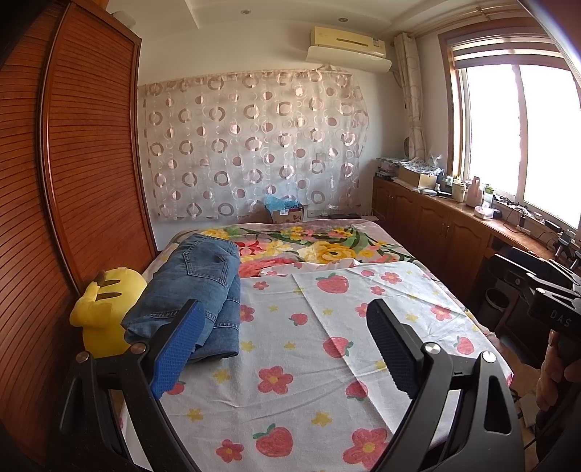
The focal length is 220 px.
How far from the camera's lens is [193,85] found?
1525 mm

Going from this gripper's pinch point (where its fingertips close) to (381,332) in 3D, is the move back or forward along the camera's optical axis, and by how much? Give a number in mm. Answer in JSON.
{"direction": "back", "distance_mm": 38}

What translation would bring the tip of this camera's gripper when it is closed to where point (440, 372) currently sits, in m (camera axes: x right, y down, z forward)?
(0.053, 0.008, -0.077)

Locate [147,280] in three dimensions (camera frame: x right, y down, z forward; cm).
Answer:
(-61.8, 16.2, 87.0)

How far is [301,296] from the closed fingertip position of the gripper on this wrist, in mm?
348

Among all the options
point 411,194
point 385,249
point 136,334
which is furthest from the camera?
point 411,194

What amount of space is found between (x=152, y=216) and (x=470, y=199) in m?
2.825

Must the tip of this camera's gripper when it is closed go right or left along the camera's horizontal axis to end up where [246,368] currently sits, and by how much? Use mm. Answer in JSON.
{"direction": "left", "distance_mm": 57}

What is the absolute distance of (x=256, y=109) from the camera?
5.696 ft

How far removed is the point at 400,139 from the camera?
6.686 ft

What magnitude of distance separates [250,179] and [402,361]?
2.081m

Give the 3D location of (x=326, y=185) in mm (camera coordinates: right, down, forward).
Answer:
(416, -585, 2133)

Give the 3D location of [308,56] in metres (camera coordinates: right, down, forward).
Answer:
(0.214, -1.665, 1.463)

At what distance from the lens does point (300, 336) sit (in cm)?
36.3

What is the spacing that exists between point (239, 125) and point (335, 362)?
198.9cm

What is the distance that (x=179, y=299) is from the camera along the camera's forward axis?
0.324 m

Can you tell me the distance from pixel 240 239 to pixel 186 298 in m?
1.031

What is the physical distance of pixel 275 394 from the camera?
258 millimetres

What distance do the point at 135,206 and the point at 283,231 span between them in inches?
36.16

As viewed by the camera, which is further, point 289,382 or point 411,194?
point 411,194

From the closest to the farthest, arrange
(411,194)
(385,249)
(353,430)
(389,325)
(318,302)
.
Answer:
(389,325) < (353,430) < (318,302) < (385,249) < (411,194)

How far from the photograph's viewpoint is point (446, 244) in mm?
1294

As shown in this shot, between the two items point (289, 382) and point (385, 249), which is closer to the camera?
point (289, 382)

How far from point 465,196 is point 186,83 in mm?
2561

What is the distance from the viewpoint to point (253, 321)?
396 millimetres

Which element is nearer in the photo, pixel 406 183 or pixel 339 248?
pixel 339 248

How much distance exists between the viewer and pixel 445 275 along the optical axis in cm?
130.5
